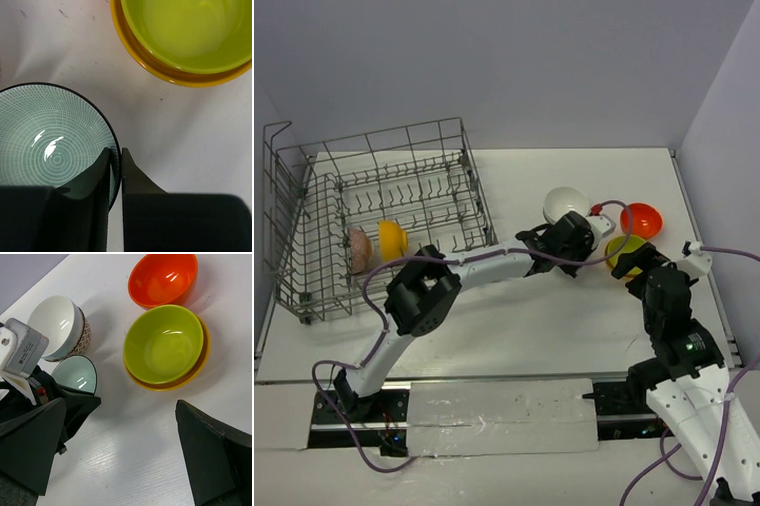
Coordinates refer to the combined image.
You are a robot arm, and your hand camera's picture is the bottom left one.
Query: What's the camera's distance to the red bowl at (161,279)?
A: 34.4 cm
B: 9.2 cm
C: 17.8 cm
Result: A
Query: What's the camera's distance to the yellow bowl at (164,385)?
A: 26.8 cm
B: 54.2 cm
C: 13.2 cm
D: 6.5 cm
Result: A
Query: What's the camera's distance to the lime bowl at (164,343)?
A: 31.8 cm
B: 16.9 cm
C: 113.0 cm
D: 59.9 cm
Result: A
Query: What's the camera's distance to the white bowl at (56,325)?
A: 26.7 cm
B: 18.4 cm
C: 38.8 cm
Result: C
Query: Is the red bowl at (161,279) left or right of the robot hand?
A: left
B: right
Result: B
